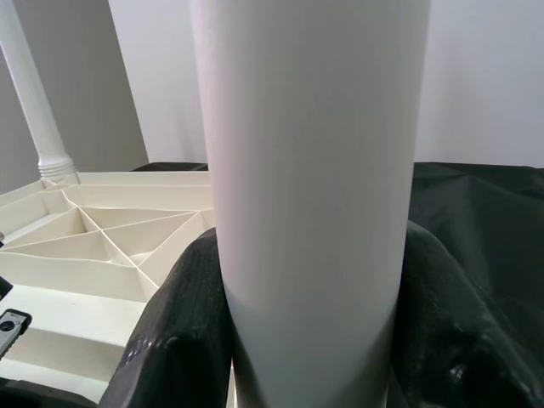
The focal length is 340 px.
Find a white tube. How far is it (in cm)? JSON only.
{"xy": [320, 292], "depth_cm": 5.5}
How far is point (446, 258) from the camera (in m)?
0.063
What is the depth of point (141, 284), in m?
0.254
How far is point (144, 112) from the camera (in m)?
0.765
